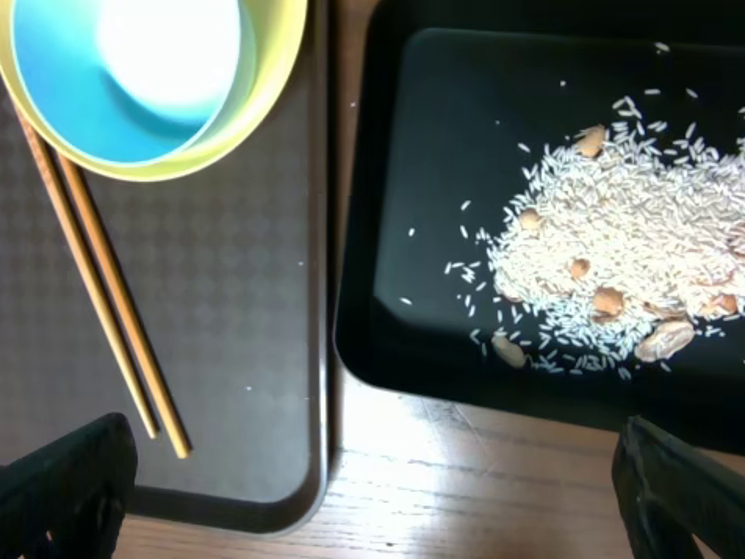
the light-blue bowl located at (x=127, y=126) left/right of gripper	left
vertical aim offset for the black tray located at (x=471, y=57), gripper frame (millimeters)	up by 65
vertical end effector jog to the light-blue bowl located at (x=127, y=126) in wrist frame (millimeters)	up by 30
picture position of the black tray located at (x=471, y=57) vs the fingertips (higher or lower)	higher
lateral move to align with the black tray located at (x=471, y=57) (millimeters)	right by 50
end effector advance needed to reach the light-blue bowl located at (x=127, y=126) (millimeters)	217
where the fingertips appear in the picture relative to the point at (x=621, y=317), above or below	below
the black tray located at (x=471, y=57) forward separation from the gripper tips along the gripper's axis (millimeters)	200
